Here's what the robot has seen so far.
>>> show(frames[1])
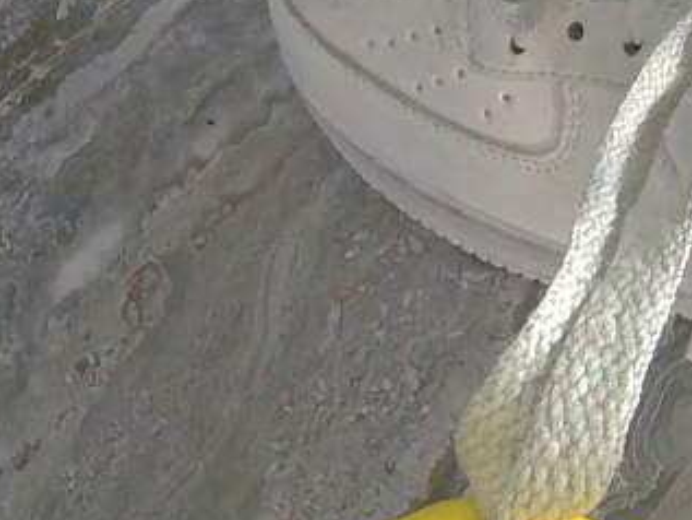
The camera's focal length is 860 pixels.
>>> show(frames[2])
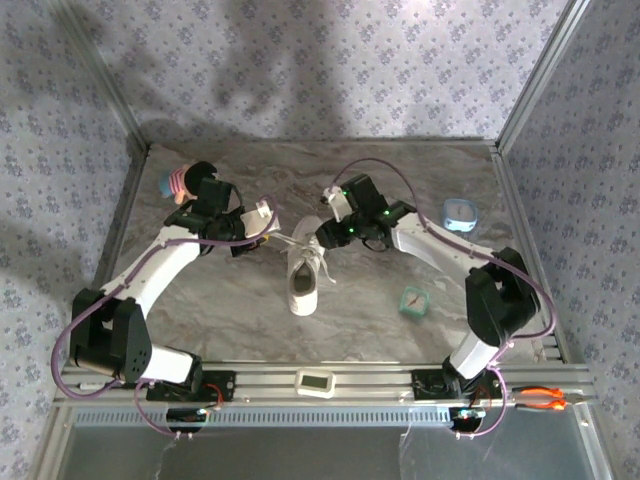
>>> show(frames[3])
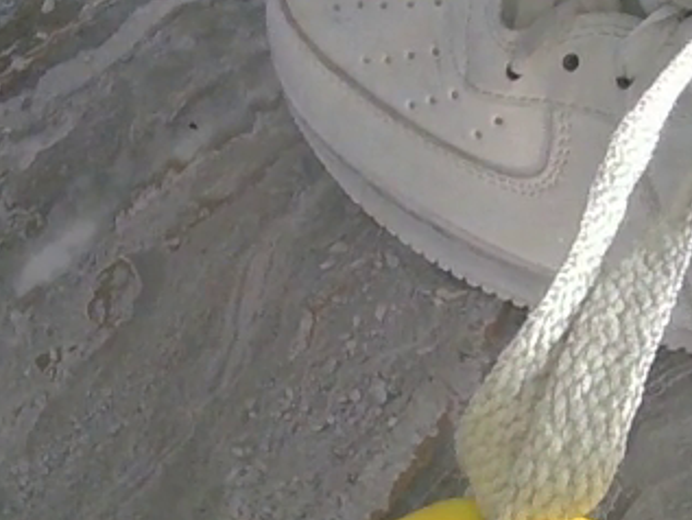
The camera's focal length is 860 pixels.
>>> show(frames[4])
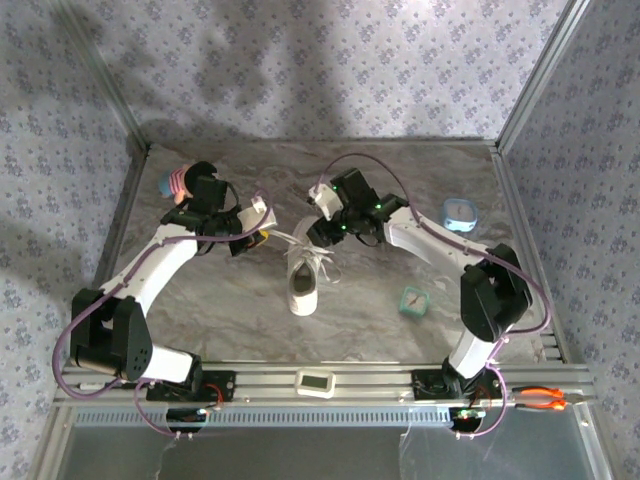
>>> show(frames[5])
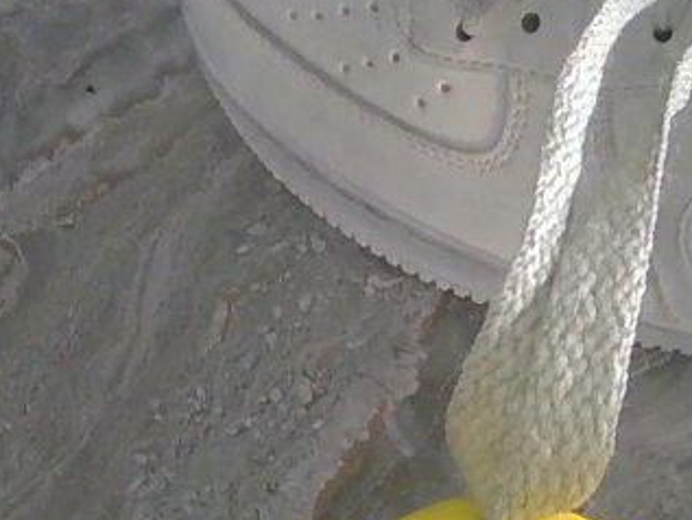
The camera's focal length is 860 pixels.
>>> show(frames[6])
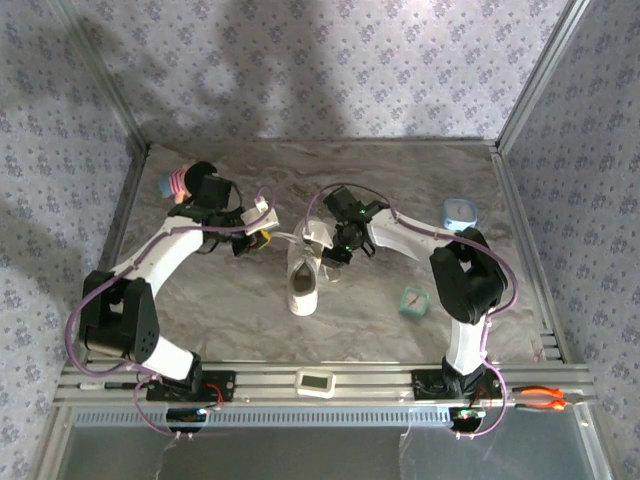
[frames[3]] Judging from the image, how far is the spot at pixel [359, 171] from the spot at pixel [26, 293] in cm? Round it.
13cm.
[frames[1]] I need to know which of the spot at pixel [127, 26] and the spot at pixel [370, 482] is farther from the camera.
The spot at pixel [127, 26].
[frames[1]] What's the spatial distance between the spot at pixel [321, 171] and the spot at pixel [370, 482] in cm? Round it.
9cm.
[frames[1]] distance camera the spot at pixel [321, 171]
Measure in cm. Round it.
27cm.
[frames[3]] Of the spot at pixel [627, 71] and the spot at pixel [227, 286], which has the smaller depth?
The spot at pixel [627, 71].
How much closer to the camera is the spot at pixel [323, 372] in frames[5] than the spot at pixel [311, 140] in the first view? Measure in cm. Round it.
4cm.
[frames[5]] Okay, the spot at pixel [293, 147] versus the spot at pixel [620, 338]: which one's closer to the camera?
The spot at pixel [620, 338].
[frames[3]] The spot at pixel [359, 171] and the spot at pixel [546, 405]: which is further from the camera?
The spot at pixel [359, 171].
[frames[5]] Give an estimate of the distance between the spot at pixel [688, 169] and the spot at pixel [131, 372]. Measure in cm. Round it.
15cm.
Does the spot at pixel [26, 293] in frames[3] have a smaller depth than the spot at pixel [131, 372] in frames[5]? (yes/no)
No.
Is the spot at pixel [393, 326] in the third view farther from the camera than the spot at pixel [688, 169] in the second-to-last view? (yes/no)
Yes.
